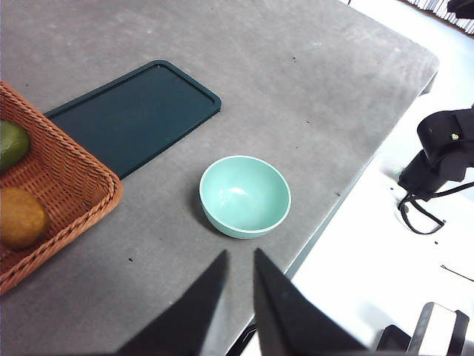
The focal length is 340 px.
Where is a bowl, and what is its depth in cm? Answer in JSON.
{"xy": [244, 194], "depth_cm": 49.1}
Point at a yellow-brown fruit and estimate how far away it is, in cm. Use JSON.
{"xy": [21, 216], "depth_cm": 35.5}
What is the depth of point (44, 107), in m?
0.520
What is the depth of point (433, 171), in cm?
49.6
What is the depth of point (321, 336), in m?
0.071
